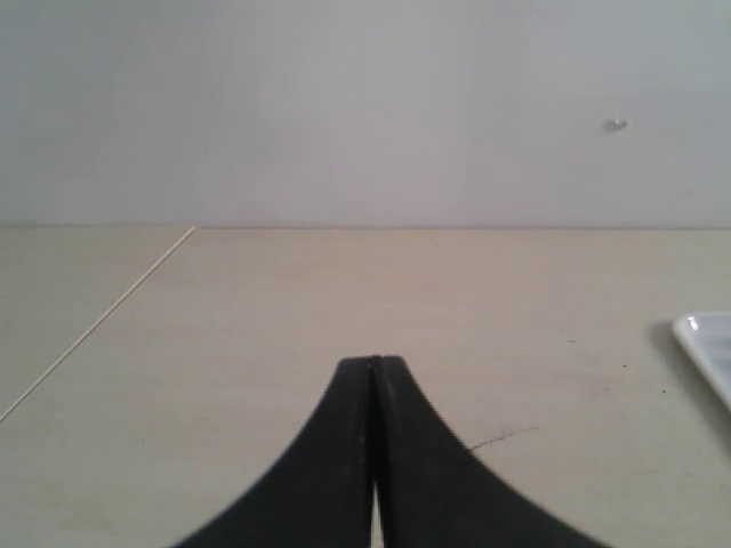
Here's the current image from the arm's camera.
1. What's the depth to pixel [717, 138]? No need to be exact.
Close to 24 in.
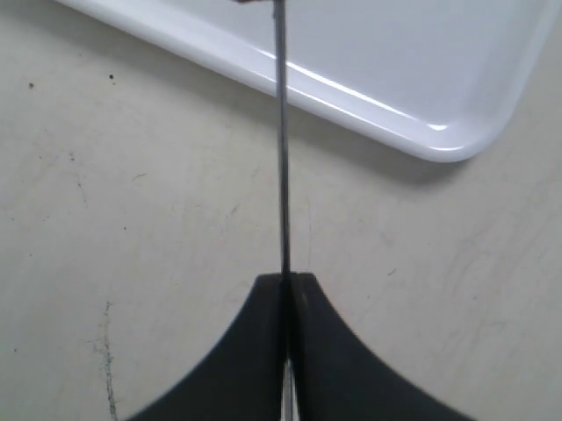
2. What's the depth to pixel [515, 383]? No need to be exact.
Close to 9 in.
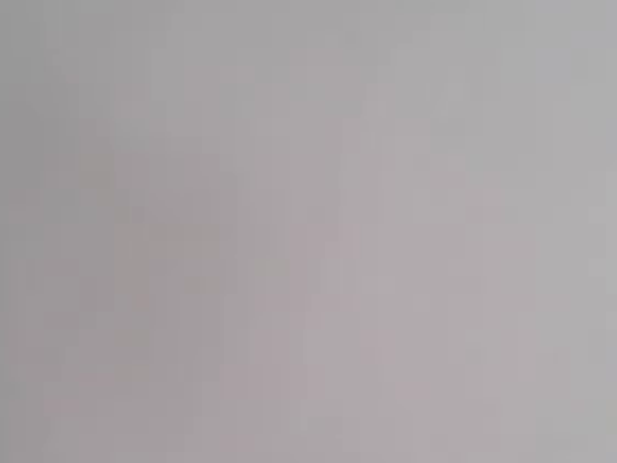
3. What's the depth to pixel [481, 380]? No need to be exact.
Close to 19 in.
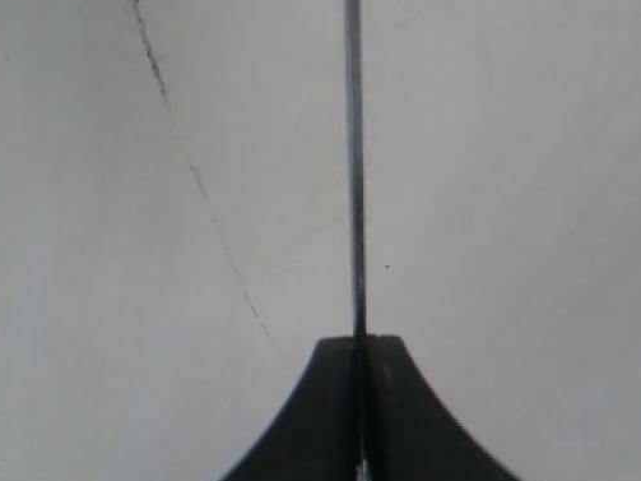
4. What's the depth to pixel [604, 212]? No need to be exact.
Close to 8 in.
